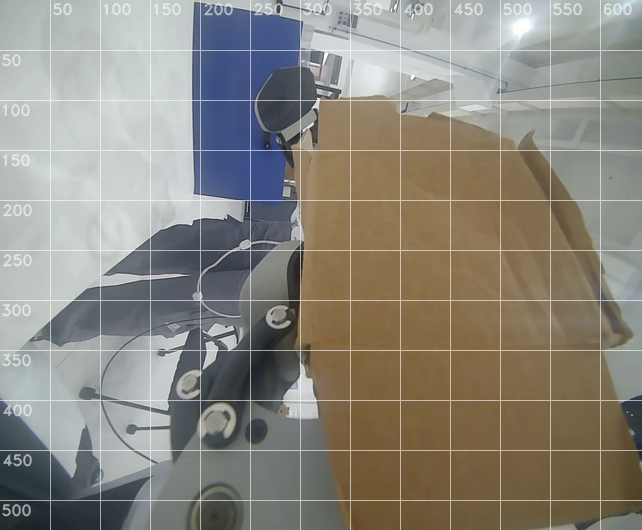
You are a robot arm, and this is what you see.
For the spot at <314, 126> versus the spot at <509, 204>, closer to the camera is the spot at <509, 204>.
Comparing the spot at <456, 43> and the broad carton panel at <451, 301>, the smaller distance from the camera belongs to the broad carton panel at <451, 301>.
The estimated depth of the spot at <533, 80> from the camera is 4.521 metres.
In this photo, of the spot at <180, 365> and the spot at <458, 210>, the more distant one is the spot at <180, 365>.
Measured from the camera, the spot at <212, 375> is 0.075 metres away.
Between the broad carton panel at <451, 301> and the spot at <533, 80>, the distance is 7.478 metres.
